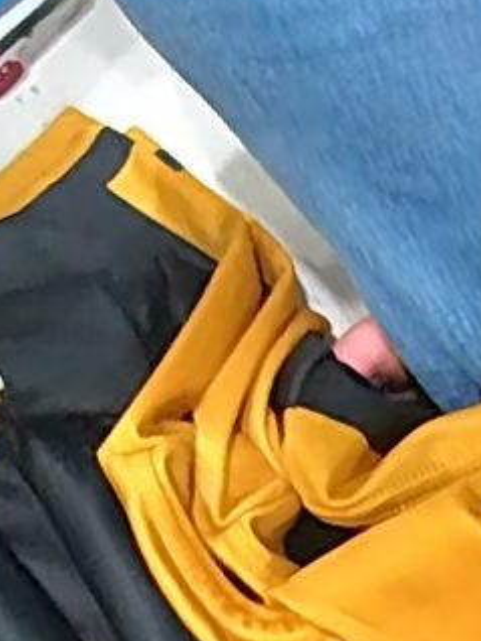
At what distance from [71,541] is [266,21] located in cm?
20.7

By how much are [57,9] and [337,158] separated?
0.937 feet

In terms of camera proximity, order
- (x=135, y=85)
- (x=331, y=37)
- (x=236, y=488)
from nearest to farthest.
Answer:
1. (x=331, y=37)
2. (x=236, y=488)
3. (x=135, y=85)

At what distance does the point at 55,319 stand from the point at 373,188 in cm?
13.6

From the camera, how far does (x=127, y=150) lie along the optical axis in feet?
1.736

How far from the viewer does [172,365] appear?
39.6 cm

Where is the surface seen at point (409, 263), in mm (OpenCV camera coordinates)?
(52, -18, 361)

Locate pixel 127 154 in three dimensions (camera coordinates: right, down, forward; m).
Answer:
(-0.050, -0.074, 0.528)

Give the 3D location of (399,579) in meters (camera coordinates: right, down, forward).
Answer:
(0.044, 0.071, 0.332)

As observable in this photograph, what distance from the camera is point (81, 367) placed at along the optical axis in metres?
0.404

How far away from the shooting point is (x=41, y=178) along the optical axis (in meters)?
0.528

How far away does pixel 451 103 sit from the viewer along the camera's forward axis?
1.064ft

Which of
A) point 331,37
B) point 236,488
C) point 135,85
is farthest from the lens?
point 135,85

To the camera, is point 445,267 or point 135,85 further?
point 135,85

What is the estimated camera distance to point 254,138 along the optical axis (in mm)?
372

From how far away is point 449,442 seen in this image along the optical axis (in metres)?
0.351

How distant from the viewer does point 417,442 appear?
1.160 ft

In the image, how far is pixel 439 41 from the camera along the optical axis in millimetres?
319

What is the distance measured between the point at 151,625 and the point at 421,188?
0.183 m

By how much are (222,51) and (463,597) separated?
16.9cm

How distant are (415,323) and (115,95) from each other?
236 millimetres

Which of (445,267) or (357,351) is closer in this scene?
(445,267)

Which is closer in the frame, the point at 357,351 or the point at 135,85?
the point at 357,351
